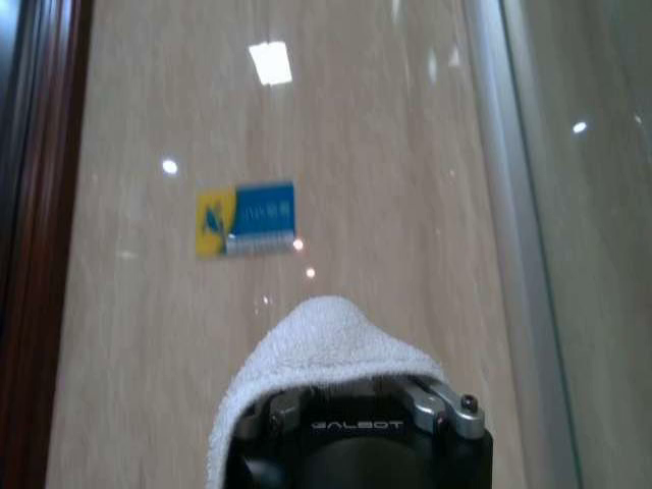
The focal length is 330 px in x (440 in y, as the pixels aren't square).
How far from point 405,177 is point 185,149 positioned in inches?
11.25

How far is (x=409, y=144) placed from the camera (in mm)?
411

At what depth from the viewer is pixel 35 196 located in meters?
0.418

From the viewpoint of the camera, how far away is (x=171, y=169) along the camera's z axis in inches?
17.02

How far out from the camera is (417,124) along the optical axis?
16.32 inches

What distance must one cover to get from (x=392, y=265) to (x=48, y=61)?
508mm

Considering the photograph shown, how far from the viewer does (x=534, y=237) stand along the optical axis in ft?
1.178

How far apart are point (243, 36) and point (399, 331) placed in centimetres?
36.3

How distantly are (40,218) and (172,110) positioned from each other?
19.0 cm

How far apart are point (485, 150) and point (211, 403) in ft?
1.277

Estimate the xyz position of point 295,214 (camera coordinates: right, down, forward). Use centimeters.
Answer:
(-4.1, -3.5, 40.8)

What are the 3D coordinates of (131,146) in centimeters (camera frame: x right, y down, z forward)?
(-26.5, -10.8, 44.3)

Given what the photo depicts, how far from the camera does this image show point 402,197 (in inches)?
15.74

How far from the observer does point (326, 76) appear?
43.8cm

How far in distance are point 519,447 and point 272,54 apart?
45.9 cm

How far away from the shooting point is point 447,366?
14.21 inches

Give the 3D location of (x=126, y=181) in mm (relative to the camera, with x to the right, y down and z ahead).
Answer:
(-266, -70, 434)

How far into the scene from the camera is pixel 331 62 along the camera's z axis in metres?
0.441
